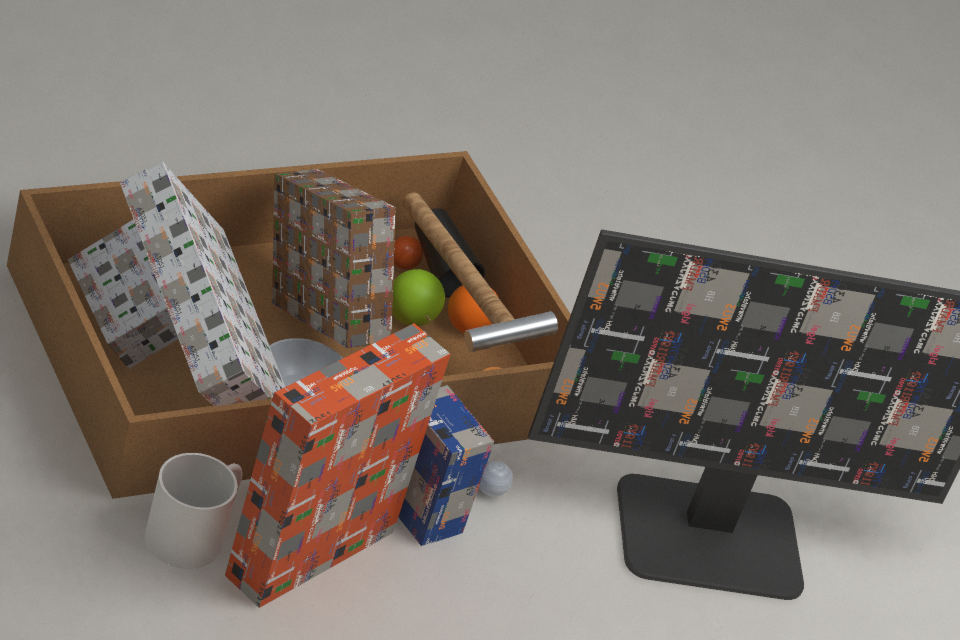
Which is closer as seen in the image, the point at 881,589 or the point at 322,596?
the point at 322,596

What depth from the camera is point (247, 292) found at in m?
3.302

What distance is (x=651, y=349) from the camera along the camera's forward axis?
3.093 m

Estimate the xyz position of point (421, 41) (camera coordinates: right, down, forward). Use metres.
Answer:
(-0.083, -0.396, 3.932)

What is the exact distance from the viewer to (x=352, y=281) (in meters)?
3.238

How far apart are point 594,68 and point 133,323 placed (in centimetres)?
101.7

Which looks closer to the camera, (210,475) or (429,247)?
(210,475)

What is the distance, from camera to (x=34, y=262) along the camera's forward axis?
326.6 centimetres

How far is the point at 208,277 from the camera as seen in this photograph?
3107 mm

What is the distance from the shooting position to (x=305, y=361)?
131.30 inches

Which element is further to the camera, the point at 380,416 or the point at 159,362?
the point at 159,362

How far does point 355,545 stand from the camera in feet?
10.251

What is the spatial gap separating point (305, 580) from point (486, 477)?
0.905 feet

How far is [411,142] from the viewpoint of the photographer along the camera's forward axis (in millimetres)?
3748

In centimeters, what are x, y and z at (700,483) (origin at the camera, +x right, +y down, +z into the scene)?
(26.1, 19.4, 327.5)

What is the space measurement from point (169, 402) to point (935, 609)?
0.945 meters

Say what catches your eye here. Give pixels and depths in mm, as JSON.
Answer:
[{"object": "ball", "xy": [496, 479], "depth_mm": 3237}, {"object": "hammer", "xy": [478, 288], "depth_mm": 3345}]

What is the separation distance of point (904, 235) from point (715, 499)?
0.754 meters
